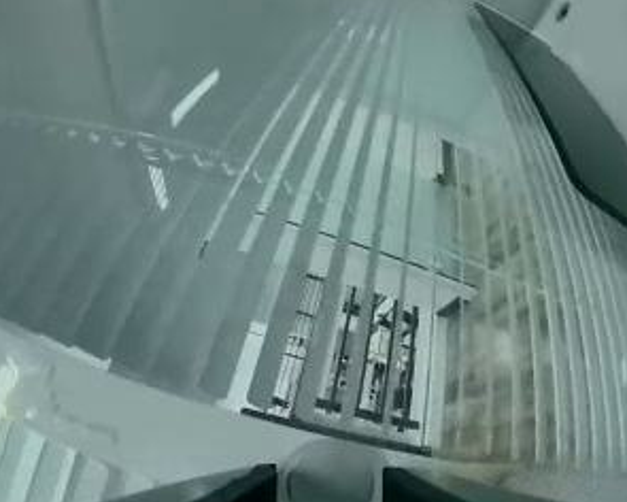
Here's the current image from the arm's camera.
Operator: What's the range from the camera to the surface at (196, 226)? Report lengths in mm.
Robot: 194 mm
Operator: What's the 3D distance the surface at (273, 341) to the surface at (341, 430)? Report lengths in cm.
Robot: 5.7 cm
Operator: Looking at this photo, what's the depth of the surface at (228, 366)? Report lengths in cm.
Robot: 14.8 cm
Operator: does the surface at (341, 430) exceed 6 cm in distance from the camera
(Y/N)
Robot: Y
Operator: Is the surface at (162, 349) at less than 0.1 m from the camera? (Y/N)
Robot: N
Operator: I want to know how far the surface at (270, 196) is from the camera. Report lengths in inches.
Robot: 8.6 in
